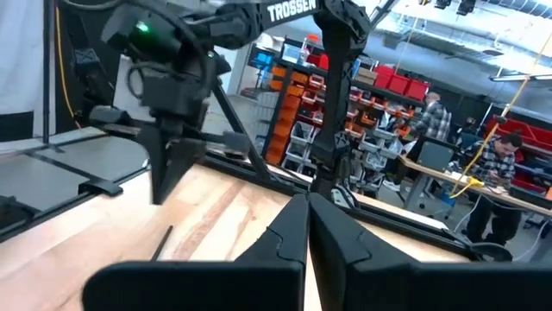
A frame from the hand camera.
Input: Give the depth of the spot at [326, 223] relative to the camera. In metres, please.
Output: 0.078 metres
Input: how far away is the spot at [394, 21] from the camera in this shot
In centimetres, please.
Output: 420.2 centimetres
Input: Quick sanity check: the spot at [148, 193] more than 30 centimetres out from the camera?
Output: yes
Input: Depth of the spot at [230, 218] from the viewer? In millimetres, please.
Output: 488 millimetres
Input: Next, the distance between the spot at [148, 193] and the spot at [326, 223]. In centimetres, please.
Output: 47.1 centimetres
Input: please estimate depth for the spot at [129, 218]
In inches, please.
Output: 16.0 inches
